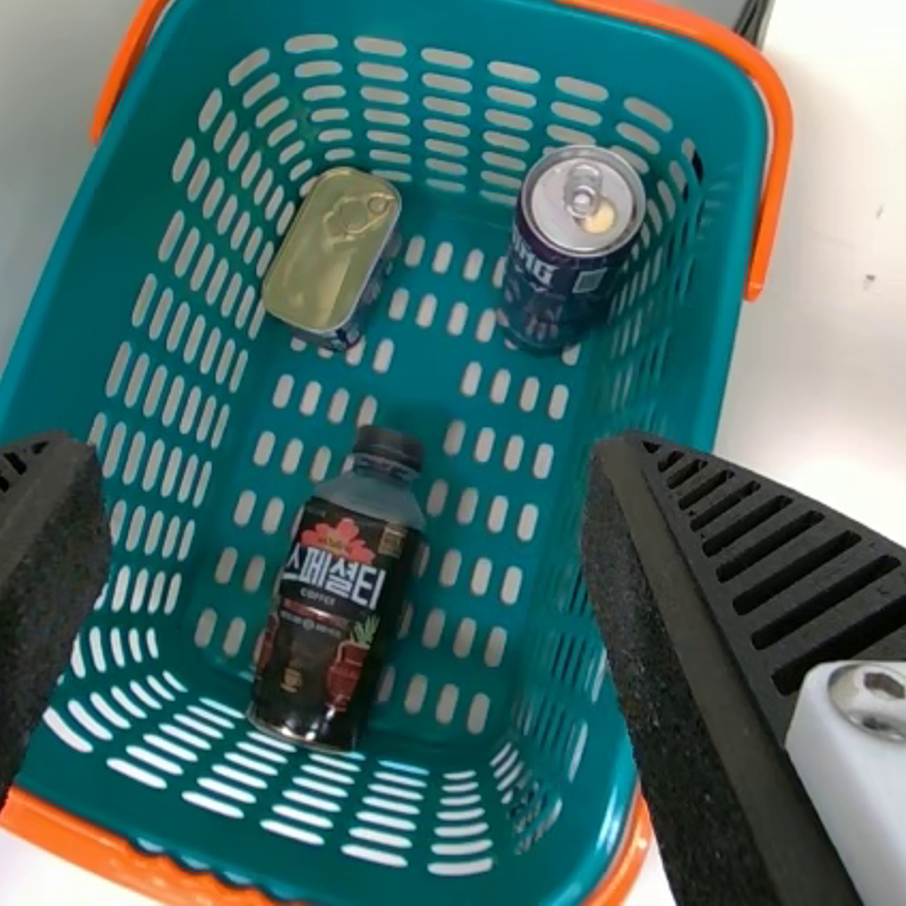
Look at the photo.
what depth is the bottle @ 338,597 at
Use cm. The bottle @ 338,597 sits about 41.3 cm away.
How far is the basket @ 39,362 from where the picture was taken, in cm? 31.5 cm or so.
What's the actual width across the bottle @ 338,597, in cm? I'd estimate 6.6 cm.
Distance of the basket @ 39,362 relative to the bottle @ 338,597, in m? 0.185 m or so.
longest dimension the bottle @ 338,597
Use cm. Somewhere around 16.2 cm.
